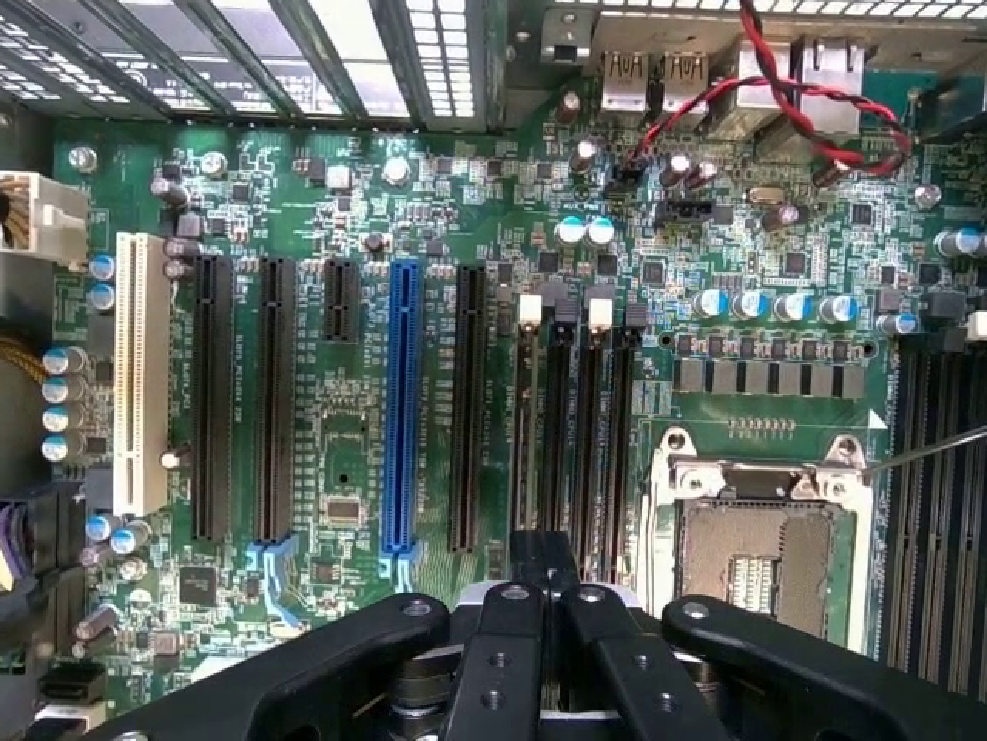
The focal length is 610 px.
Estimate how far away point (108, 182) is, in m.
0.193
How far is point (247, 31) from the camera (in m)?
0.139
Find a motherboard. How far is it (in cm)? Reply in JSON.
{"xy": [361, 355], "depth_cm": 19.7}
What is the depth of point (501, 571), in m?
0.199
